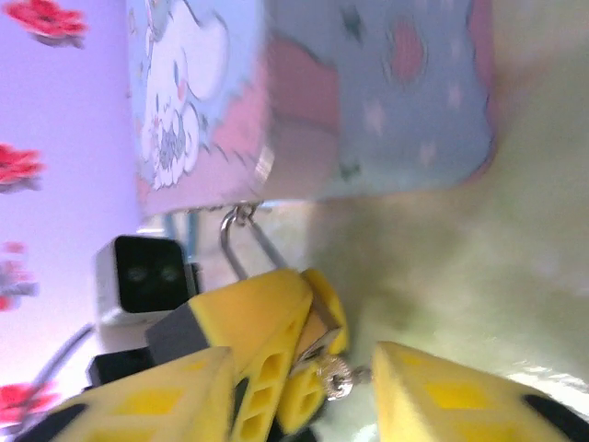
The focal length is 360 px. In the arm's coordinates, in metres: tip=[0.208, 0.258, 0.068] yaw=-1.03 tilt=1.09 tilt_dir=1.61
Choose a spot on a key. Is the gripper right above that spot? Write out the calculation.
Key: at (333, 376)
Going straight down, the gripper lands at: (437, 328)
Offset right in the image ~ -0.032 m
Offset up in the image ~ -0.023 m
Image right, in the arm's axes = (cos(yaw), sin(yaw)) = (cos(-1.03), sin(-1.03)) = (0.515, -0.857)
Image up, in the arm's axes = (-sin(yaw), cos(yaw)) = (0.857, 0.515)
Move = offset right * image right + offset up * image up = -0.032 * (0.515, -0.857) + (-0.023) * (0.857, 0.515) = (-0.036, 0.016) m
New position = tip + move = (0.208, 0.258) + (-0.036, 0.016) = (0.172, 0.274) m
Length of the move = sqrt((-0.036)**2 + 0.016**2) = 0.039 m
Lined up (within 0.02 m)? 0.039 >= 0.02, so no
